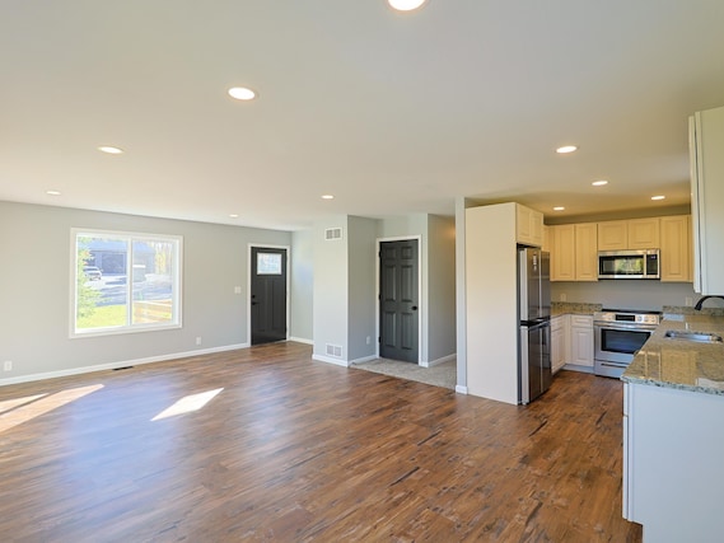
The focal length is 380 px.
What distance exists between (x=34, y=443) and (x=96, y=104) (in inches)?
119

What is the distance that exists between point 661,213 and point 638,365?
14.6 ft

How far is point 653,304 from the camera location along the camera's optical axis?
5.66 meters

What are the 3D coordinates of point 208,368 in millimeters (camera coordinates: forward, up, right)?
(6032, -1537, -2454)

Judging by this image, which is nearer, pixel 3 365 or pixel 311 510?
pixel 311 510

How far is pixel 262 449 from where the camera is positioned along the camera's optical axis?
323 cm

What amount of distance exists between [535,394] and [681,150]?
2.84 metres

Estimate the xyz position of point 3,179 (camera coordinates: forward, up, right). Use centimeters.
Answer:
(387, 94, -370)

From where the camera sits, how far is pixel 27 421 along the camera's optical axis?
12.4ft

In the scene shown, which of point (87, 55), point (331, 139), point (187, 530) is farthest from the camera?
point (331, 139)

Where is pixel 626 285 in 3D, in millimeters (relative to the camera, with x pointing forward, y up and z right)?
(5869, -212, 4019)

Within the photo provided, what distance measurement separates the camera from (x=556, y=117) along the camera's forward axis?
238cm

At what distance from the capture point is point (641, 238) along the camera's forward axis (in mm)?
5454

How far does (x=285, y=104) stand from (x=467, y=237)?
10.2 feet

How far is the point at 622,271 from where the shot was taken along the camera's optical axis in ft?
18.3

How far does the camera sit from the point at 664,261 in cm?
528

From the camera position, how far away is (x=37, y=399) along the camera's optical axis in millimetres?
4417

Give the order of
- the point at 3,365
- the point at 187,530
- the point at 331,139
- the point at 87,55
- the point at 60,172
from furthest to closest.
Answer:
1. the point at 3,365
2. the point at 60,172
3. the point at 331,139
4. the point at 187,530
5. the point at 87,55

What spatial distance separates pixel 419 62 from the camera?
68.9 inches

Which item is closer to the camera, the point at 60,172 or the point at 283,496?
the point at 283,496

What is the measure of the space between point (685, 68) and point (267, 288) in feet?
24.3

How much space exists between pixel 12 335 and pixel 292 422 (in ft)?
14.0

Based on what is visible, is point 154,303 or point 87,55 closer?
point 87,55
